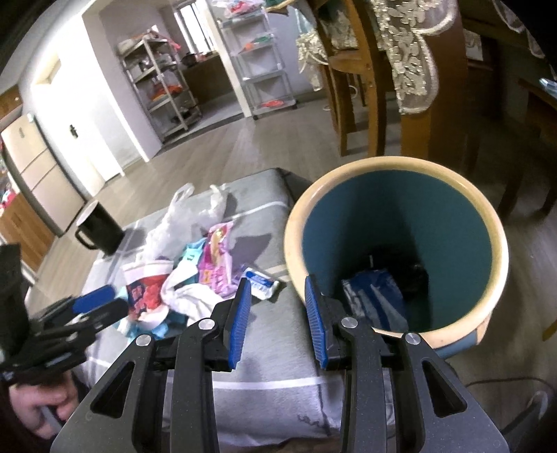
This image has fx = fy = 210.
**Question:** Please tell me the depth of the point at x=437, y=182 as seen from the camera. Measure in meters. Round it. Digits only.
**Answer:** 0.23

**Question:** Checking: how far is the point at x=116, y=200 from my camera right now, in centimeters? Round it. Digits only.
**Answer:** 143

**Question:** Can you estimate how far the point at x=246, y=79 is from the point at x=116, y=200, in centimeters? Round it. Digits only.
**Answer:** 143

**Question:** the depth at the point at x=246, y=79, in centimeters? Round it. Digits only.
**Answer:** 122

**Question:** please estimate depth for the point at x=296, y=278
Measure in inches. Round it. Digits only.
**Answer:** 8

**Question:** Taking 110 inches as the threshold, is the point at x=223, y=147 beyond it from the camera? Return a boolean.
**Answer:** False

